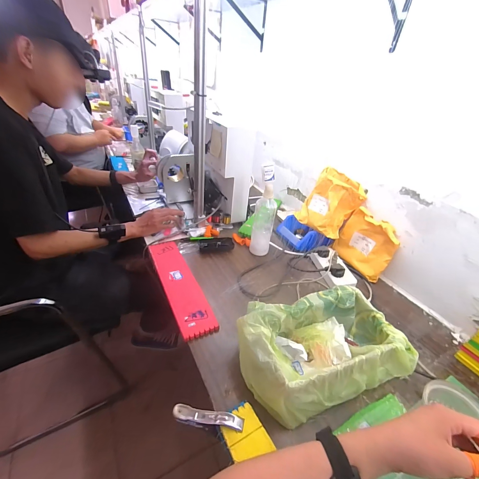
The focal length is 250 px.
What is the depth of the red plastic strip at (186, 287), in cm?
65.6
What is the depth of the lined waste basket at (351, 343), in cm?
47.3
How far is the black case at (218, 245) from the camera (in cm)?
79.7
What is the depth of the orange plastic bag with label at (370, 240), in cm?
73.6
